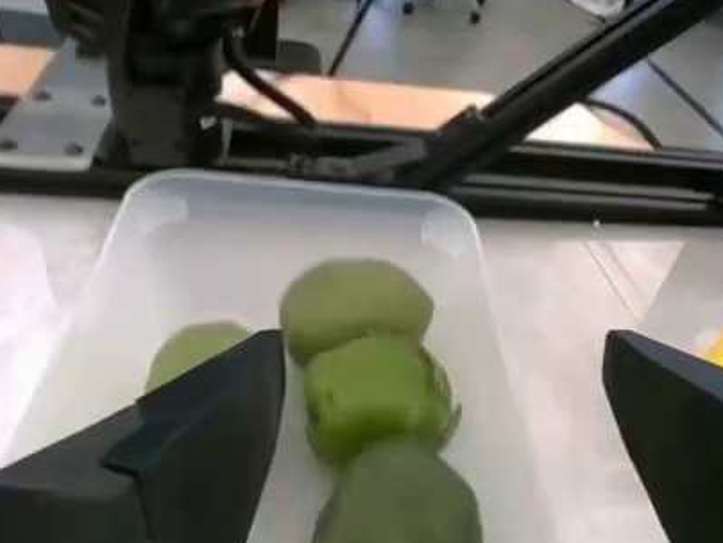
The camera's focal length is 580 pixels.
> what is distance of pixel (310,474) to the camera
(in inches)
It's about 8.5 inches away.
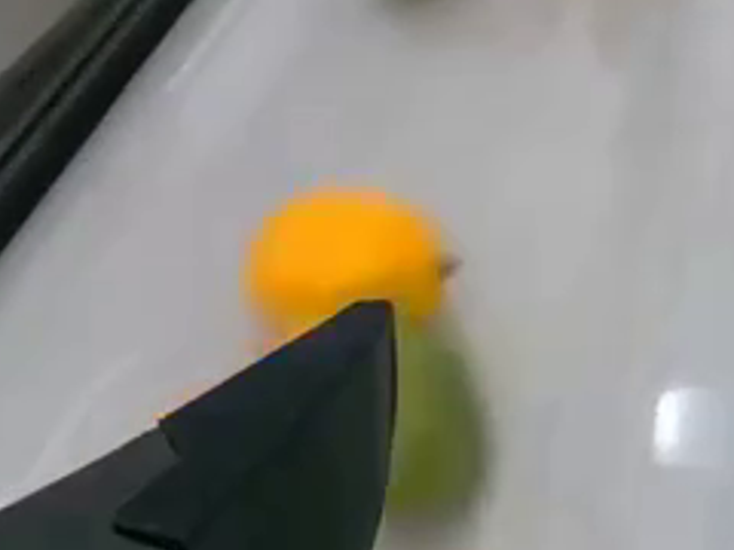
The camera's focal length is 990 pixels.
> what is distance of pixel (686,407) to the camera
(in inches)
It's about 11.4 inches away.
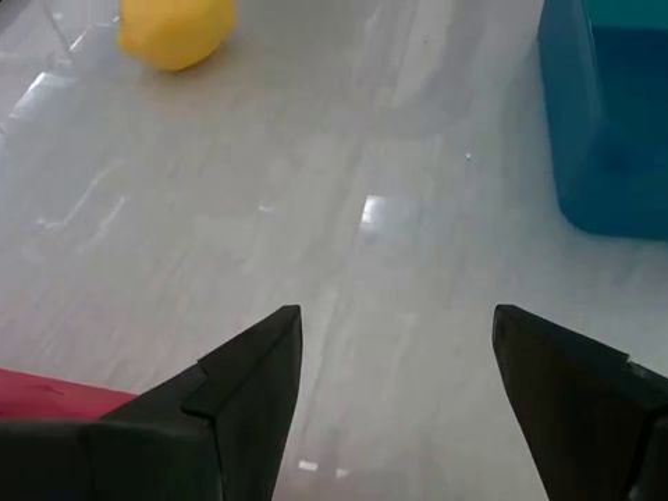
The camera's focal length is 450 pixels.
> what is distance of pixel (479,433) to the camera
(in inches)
It's about 6.9 inches away.
